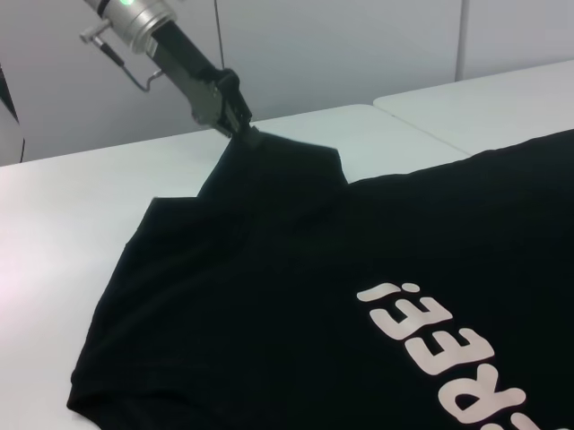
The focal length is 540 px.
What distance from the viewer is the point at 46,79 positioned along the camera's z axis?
0.797 metres

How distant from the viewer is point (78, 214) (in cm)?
58.6

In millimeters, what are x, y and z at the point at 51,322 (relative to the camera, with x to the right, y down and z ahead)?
(-188, 83, 428)

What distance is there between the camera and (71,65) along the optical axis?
781mm

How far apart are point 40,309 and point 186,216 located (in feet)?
0.492

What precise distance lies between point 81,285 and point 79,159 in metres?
0.312

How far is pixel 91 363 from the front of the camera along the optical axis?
0.375 meters

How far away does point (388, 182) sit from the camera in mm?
586

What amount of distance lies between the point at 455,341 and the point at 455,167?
29.1cm

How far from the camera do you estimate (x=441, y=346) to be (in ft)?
1.207

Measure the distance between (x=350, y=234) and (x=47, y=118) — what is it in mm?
557

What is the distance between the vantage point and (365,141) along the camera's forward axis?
2.359 ft

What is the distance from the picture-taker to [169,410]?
33.4cm

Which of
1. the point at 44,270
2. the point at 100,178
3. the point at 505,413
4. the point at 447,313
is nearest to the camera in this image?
the point at 505,413

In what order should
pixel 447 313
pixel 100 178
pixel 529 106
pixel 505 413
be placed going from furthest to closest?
pixel 529 106 > pixel 100 178 > pixel 447 313 > pixel 505 413

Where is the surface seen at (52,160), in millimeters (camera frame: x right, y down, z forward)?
(-319, -74, 730)

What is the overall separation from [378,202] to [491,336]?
0.204 m

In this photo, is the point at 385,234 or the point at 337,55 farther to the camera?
the point at 337,55

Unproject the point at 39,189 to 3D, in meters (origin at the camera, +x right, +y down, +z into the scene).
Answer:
(-0.299, -0.032, 0.649)

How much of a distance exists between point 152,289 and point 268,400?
0.155 meters

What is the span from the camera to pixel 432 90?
90.6cm

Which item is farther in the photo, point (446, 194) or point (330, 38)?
point (330, 38)

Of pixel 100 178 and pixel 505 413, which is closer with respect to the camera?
pixel 505 413
